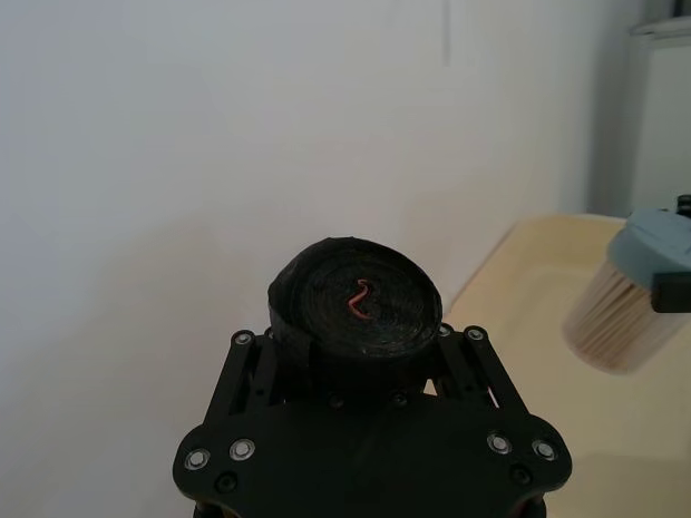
Q: what depth is the point at column 208, row 375 at
A: Around 24.5 cm.
Q: Give the depth of the point at column 372, row 433 relative to the camera.
A: The depth is 10.6 cm.
Q: Is the point at column 578, row 450 or the point at column 136, row 354 the nearer one?
A: It's the point at column 136, row 354.
